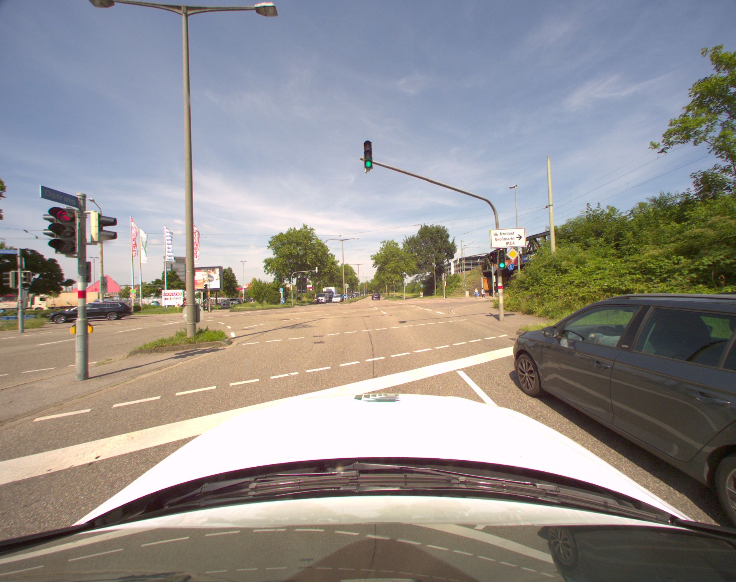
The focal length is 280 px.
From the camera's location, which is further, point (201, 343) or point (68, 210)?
point (201, 343)

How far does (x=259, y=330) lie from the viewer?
11.4m

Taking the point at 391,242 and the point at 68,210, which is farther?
the point at 391,242

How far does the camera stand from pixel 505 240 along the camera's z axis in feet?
39.8

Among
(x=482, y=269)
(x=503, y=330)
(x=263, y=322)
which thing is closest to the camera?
(x=503, y=330)

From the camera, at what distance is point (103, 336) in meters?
11.8

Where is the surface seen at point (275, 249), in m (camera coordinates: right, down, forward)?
(-16.31, -6.60, 46.00)

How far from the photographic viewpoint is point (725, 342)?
1839mm

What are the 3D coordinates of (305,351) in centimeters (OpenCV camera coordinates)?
(-174, 159, 712)

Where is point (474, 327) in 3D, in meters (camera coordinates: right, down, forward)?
(4.00, 1.48, 10.90)

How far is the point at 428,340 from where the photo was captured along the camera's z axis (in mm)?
8247

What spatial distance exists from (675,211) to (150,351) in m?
23.2

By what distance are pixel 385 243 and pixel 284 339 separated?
5273cm

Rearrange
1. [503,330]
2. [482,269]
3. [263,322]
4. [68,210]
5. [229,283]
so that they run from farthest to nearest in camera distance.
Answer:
1. [482,269]
2. [229,283]
3. [263,322]
4. [503,330]
5. [68,210]

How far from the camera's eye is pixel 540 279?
1517 cm

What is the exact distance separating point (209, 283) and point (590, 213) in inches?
1508

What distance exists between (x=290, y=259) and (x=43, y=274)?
33235 millimetres

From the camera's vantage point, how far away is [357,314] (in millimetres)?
18379

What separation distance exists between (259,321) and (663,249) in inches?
706

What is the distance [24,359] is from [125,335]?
412 centimetres

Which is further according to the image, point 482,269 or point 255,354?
point 482,269

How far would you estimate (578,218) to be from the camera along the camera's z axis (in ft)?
73.6

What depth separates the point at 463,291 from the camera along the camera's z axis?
5686 cm
